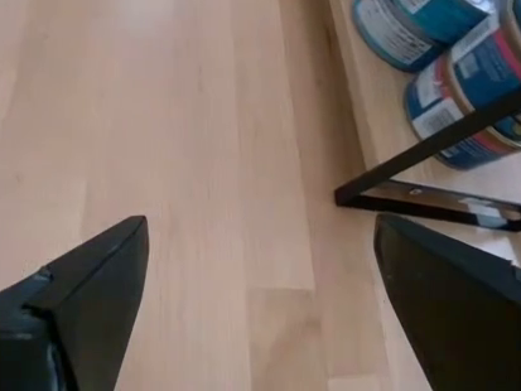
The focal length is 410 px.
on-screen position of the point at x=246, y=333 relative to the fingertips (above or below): Below.
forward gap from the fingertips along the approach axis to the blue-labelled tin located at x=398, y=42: 20.5 centimetres.
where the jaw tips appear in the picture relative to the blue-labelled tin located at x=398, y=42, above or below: Below.
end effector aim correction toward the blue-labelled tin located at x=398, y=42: Right by 11.3 centimetres / up by 3.4 centimetres.
